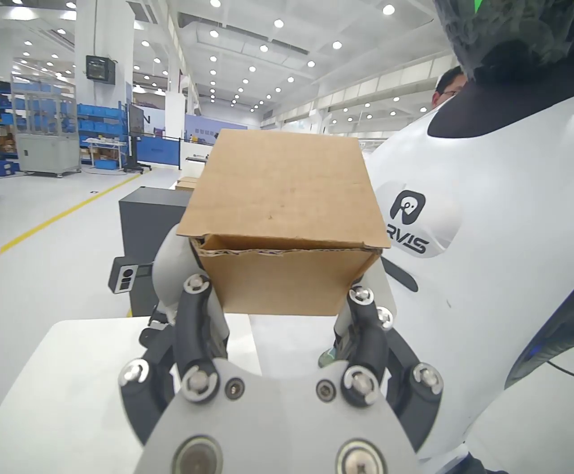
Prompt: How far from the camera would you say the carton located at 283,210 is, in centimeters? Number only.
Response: 8.8

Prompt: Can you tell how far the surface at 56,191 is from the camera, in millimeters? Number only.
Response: 3459

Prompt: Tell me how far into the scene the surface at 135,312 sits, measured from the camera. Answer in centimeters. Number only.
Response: 125.3

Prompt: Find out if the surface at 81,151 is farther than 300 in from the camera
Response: No

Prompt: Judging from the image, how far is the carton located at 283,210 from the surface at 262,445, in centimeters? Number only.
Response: 7.3

